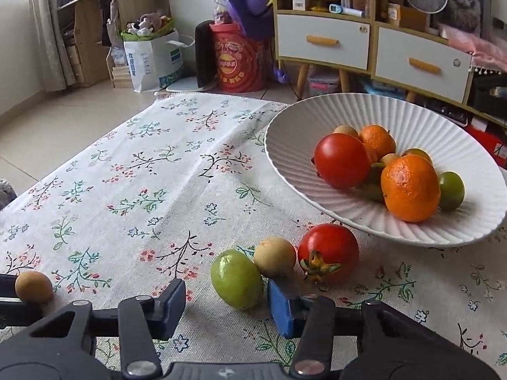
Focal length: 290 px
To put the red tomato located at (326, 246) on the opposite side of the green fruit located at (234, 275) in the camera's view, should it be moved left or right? Left.
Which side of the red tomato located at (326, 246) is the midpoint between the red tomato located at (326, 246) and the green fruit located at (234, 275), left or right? Left.
